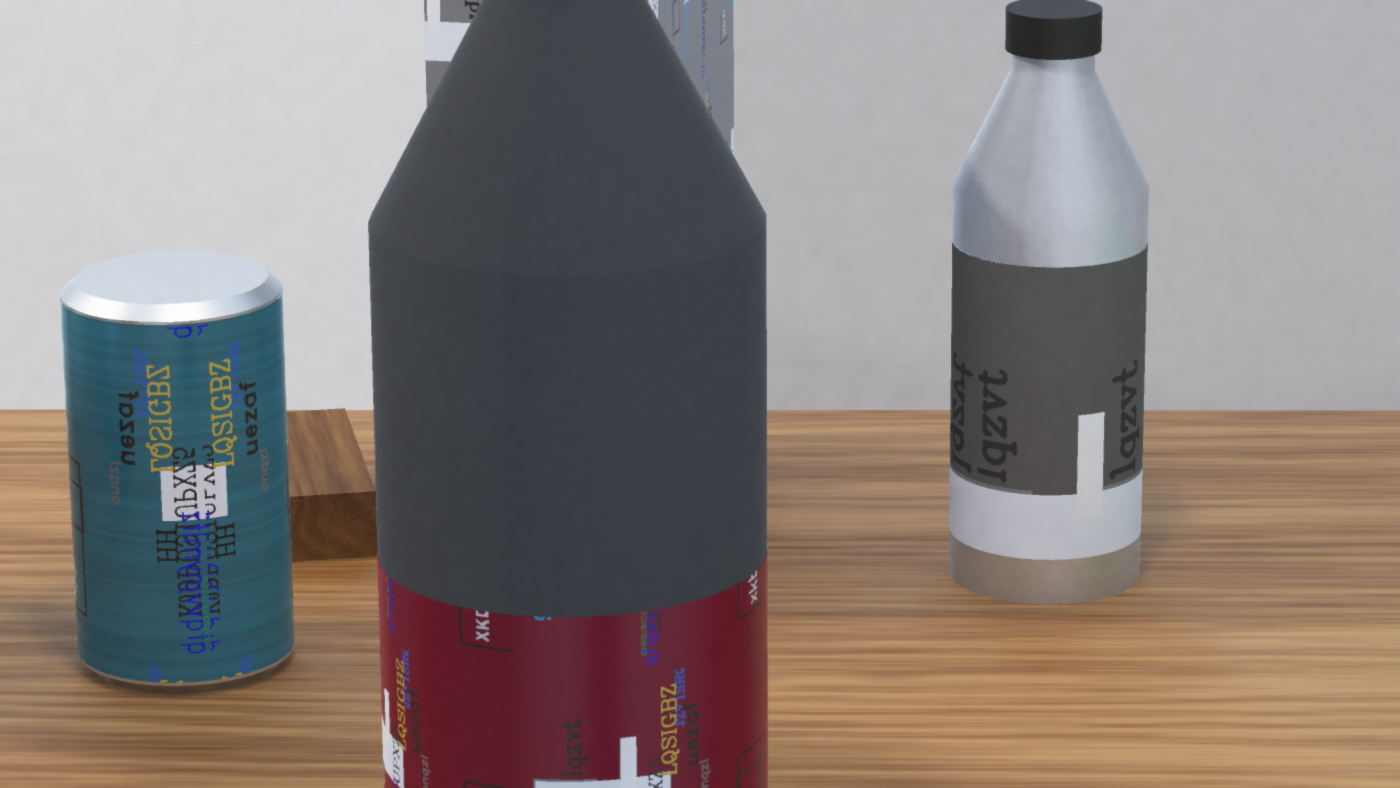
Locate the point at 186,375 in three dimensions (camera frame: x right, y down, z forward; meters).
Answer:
(-0.151, -0.005, 1.337)

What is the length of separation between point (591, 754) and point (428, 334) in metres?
0.100

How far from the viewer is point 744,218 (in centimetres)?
99.1

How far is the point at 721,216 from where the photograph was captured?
3.226 feet

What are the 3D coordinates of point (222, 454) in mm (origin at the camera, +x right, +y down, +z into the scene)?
(-141, 18, 1348)

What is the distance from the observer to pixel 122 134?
97.63 inches

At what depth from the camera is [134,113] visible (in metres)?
2.476

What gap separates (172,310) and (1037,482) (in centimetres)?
28.2

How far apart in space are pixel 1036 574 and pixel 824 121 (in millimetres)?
2713

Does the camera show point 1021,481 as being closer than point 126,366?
No

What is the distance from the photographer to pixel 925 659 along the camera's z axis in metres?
1.395

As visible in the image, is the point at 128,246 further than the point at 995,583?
Yes

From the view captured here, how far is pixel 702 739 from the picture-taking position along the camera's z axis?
1.008 metres

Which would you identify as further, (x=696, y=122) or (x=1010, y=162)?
(x=1010, y=162)

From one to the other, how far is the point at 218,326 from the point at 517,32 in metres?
0.379

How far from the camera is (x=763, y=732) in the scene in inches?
40.67

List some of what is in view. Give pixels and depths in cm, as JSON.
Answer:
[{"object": "can", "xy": [178, 470], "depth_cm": 134.6}]

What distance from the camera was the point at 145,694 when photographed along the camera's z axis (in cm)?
137.1
